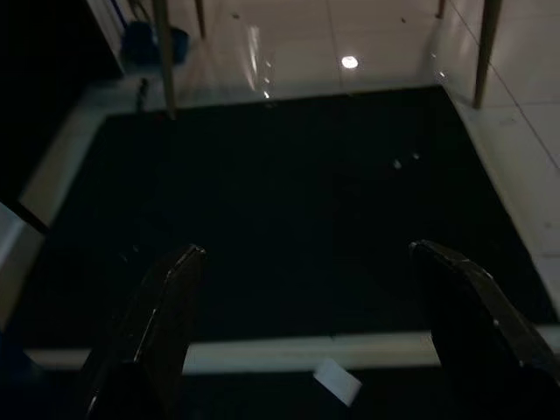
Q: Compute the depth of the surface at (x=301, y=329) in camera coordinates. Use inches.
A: Around 33.5 inches.
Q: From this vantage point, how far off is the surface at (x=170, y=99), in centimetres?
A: Estimated at 130.0 centimetres.
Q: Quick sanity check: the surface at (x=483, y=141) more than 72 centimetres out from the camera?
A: Yes.
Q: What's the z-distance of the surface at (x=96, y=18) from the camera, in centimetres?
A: Estimated at 140.3 centimetres.
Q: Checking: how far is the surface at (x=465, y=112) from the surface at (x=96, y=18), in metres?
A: About 1.420 metres apart.
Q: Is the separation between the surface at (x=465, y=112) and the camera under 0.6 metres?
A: No.
